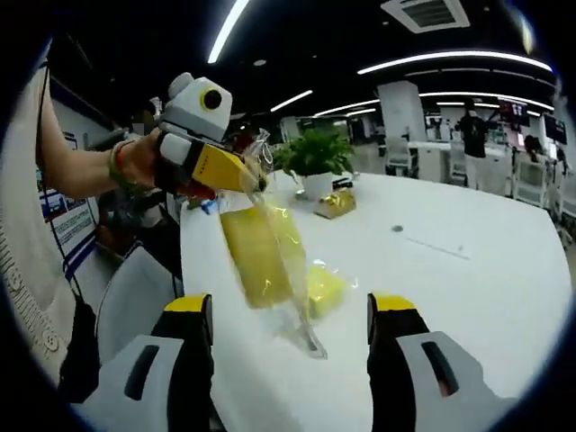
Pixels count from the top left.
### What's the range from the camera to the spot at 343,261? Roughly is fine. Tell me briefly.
The estimated depth of the spot at 343,261 from the camera is 44 centimetres.

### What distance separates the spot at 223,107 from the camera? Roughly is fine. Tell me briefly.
From the viewpoint of this photo, the spot at 223,107 is 18 centimetres away.

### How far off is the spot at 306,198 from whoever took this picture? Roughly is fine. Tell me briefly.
From the lens, the spot at 306,198 is about 93 centimetres away.

